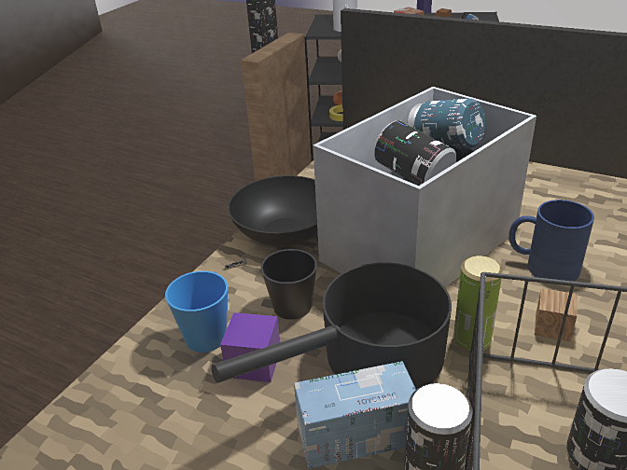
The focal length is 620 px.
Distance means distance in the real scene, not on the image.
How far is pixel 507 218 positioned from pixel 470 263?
0.900ft

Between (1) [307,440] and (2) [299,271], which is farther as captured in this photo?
(2) [299,271]

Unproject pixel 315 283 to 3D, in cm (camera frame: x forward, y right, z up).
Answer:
(101.1, 0.4, -8.0)

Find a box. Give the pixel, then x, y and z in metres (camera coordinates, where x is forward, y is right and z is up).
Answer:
(353,413), at (0.691, 0.044, -0.200)

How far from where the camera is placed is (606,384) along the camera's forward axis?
0.673 meters

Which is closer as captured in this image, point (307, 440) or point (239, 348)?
point (307, 440)

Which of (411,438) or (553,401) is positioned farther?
(553,401)

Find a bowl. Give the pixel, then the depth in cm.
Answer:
(276,210), 118.1 cm

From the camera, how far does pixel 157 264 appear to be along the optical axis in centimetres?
258.2

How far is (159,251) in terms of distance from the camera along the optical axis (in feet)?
8.724

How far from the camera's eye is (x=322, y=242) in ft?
3.383

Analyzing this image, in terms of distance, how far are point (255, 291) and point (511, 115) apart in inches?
19.90

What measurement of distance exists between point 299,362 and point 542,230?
424 millimetres

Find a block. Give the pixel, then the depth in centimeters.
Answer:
[553,314], 86.2 centimeters

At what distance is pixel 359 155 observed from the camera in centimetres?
101.9

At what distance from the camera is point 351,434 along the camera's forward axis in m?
0.709

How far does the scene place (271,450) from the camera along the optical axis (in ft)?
2.465

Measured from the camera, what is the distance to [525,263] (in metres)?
1.029

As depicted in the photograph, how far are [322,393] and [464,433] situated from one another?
0.551ft

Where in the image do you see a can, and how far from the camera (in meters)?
(411, 153), 0.927 meters

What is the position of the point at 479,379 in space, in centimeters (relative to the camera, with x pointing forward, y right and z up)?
(63.8, 17.0, -14.8)
